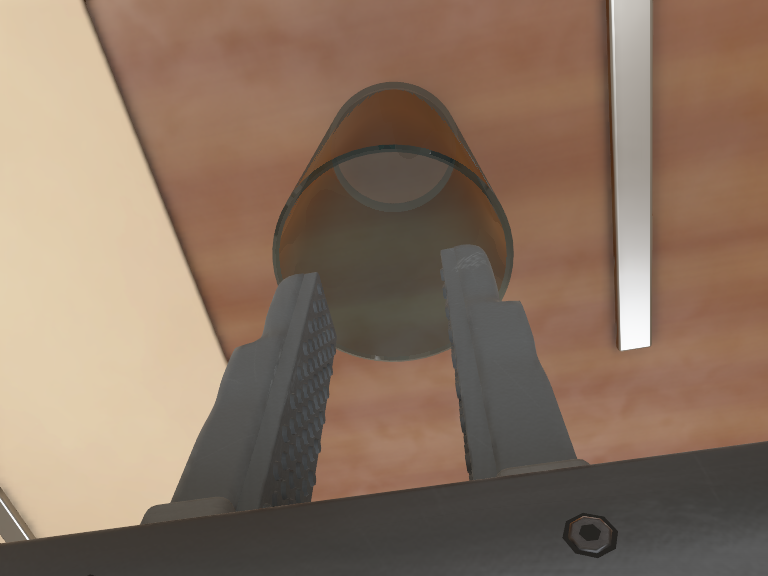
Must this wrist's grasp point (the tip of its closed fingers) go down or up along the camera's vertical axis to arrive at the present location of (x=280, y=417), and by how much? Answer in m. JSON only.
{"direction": "down", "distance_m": 0.020}

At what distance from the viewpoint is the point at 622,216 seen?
0.292 meters

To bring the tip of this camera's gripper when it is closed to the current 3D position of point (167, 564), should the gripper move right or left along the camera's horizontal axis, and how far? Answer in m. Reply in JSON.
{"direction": "left", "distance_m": 0.023}

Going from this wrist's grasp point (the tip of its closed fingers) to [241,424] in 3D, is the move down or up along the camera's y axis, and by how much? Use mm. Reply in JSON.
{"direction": "down", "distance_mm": 21}

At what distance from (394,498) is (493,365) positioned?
0.042m

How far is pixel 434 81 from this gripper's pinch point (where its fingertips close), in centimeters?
15.1

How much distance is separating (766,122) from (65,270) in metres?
0.342

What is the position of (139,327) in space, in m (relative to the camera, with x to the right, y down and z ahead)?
(-0.131, 0.021, 0.329)

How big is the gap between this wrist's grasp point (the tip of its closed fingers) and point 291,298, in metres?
0.026

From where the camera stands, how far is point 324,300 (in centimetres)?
14.8

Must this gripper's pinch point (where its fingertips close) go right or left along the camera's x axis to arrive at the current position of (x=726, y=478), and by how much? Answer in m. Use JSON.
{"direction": "right", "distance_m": 0.032}

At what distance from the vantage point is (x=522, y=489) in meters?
0.062

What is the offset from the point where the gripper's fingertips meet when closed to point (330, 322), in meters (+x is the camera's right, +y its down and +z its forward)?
(-0.014, 0.007, -0.003)

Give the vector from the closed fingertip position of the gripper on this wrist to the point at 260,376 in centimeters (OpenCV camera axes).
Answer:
(-2.3, 1.4, -4.0)

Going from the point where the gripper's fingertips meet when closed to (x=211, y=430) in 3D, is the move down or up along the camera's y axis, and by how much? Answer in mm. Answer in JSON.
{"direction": "down", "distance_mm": 22}

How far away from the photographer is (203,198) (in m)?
0.298

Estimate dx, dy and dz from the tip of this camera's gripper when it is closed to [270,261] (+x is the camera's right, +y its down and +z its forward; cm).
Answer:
(-5.9, -1.5, 16.1)

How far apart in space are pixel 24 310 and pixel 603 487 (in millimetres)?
339

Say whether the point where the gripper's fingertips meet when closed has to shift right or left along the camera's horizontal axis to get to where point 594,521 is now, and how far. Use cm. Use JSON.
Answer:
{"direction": "right", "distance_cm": 1.9}

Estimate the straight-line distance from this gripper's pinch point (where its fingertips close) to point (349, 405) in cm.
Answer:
21.6
